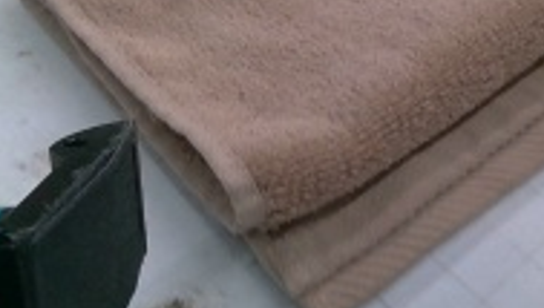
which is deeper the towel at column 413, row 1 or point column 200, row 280 the towel at column 413, row 1
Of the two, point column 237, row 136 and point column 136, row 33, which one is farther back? point column 136, row 33
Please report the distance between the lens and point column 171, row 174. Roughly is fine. roughly 19 cm
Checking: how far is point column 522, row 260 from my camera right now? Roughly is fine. roughly 17 cm
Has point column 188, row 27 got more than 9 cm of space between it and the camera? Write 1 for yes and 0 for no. 1
